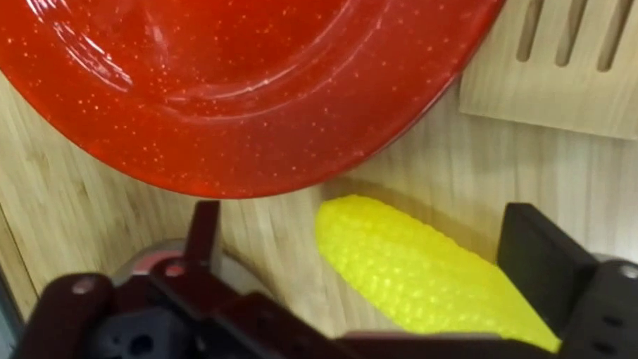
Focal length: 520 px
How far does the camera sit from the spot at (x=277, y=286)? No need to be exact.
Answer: 0.28 metres
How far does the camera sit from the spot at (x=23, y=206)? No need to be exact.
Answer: 0.34 metres
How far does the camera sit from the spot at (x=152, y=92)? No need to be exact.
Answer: 0.24 metres
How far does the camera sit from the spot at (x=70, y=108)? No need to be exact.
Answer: 0.25 metres
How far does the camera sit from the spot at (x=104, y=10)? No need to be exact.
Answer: 0.24 metres
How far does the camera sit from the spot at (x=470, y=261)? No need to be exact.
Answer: 0.21 metres
